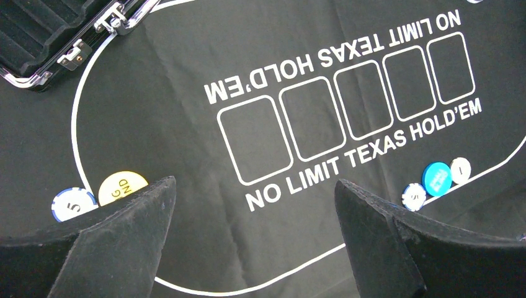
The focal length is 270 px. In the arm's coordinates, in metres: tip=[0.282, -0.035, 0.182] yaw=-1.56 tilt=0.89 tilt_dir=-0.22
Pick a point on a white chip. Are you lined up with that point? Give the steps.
White chip: at (461, 166)
Spot straight below the gripper: (216, 164)
Offset right in the picture ≈ 0.364 m
Offset up in the picture ≈ -0.008 m
Picture right, in the arm's axes = (cos(yaw), sin(yaw)) = (cos(-1.56), sin(-1.56)) = (0.011, -1.000)
Picture up, in the arm's axes = (-sin(yaw), cos(yaw)) = (1.000, 0.011)
Move = offset right × picture right + offset up × picture up = 0.364 × (0.011, -1.000) + (-0.008) × (1.000, 0.011) = (-0.004, -0.364) m
Target = tip + move = (0.282, -0.035) + (-0.004, -0.364) = (0.278, -0.399) m
Distance to move = √((-0.004)² + (-0.364)²) = 0.364 m
Lined up (within 0.02 m)? 0.364 ≥ 0.02, so no
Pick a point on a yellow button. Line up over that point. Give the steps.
Yellow button: at (124, 182)
Spot straight below the gripper: (216, 164)
Offset right in the picture ≈ -0.096 m
Offset up in the picture ≈ -0.018 m
Picture right, in the arm's axes = (cos(yaw), sin(yaw)) = (cos(-1.56), sin(-1.56)) = (0.011, -1.000)
Picture up, in the arm's axes = (-sin(yaw), cos(yaw)) = (1.000, 0.011)
Move = offset right × picture right + offset up × picture up = -0.096 × (0.011, -1.000) + (-0.018) × (1.000, 0.011) = (-0.019, 0.096) m
Target = tip + move = (0.282, -0.035) + (-0.019, 0.096) = (0.263, 0.061) m
Distance to move = √((-0.019)² + 0.096²) = 0.098 m
Lined up already (within 0.02 m)? 0.098 ≥ 0.02, so no
